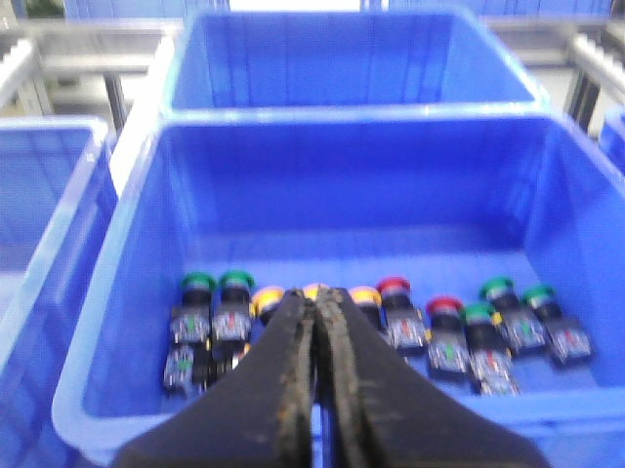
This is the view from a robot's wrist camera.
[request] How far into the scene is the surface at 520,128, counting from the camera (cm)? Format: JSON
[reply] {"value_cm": 51}
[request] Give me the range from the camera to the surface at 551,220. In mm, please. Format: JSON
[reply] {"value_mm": 513}
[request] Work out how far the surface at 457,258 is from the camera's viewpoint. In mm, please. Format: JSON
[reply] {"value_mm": 563}
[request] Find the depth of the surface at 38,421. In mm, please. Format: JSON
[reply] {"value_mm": 330}
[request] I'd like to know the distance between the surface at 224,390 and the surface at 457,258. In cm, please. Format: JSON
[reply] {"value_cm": 52}
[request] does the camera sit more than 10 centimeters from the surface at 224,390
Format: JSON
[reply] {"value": false}
